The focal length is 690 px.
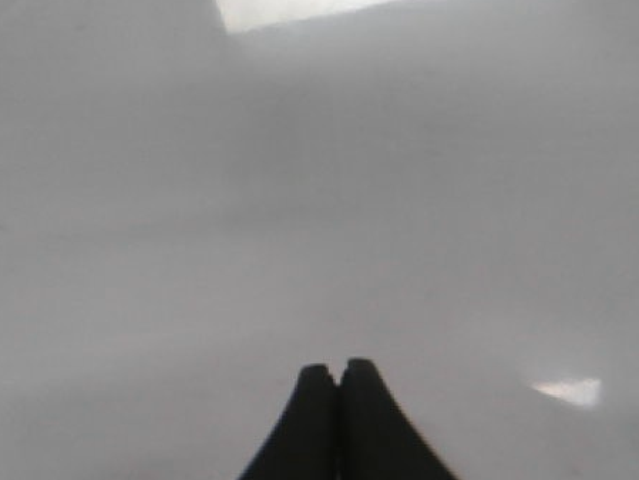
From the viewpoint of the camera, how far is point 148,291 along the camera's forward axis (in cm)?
17.9

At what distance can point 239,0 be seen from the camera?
0.181 m

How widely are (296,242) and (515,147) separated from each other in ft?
0.193

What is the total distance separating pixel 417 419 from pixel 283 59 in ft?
0.315

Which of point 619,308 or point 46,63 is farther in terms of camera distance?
point 46,63

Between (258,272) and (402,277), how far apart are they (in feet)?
0.118

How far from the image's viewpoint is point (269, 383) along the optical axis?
0.572ft

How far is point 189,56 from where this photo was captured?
18.2 centimetres

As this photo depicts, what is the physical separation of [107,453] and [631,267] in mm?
136

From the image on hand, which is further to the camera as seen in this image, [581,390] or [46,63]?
[46,63]

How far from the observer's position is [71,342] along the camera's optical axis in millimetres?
181

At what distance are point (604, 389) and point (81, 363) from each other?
0.128m

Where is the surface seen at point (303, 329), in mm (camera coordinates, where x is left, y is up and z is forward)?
(4, -22, 174)

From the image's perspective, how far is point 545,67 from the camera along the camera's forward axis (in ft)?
0.554

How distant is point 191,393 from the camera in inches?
6.95

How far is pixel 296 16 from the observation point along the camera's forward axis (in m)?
0.179

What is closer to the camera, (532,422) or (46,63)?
(532,422)

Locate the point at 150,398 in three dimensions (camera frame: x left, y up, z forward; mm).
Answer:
(43, -40, 178)

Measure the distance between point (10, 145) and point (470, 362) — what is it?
131 millimetres

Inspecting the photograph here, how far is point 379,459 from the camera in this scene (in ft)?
0.275

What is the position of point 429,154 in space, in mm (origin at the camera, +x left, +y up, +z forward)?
(-27, 21, 172)
